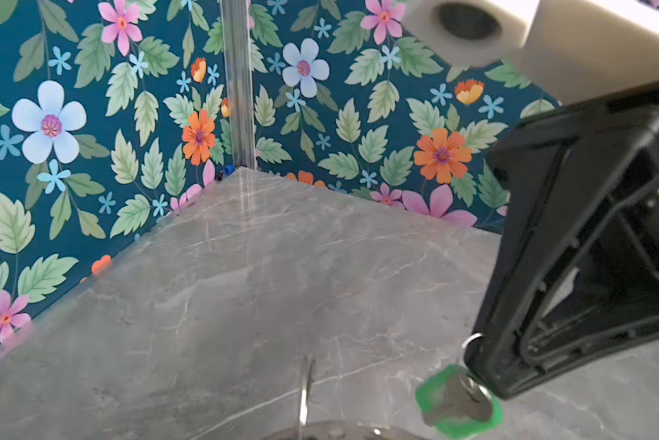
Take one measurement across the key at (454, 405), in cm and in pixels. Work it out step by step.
Real size ≈ 2.4 cm
Edges: (427, 379), (483, 432)
Size in the image = √((483 - 427)² + (432 - 379)²) = 77 px
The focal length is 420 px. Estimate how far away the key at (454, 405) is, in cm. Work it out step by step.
Depth = focal length × real size / size in the image = 420 × 2.4 / 77 = 13.1 cm
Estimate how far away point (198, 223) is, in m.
0.650
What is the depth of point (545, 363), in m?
0.136
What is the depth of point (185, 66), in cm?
65.0
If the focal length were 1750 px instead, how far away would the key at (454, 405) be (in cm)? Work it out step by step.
Depth = focal length × real size / size in the image = 1750 × 2.4 / 77 = 54.5 cm
